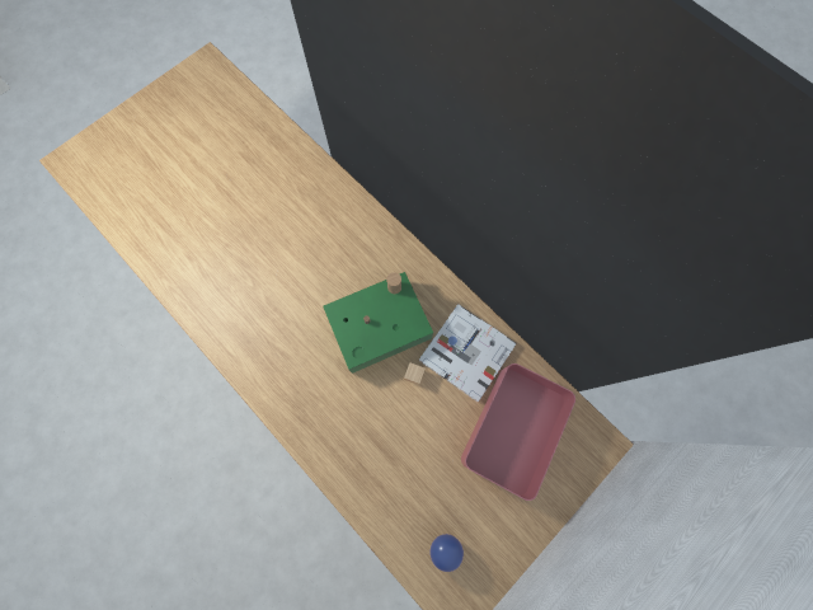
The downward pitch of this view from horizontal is 74 deg.
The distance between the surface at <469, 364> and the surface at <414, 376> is 129 mm.
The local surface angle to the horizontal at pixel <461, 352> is 0 deg.
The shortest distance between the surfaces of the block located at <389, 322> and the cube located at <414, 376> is 35 mm.
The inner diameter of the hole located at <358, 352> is 27 mm.
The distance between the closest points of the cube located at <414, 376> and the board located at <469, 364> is 10 mm.
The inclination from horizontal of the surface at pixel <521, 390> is 0 deg.
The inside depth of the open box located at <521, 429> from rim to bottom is 67 mm.
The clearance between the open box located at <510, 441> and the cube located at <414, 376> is 151 mm.
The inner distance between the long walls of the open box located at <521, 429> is 152 mm.
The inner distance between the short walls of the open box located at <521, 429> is 237 mm.
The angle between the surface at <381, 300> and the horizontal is 0 deg.
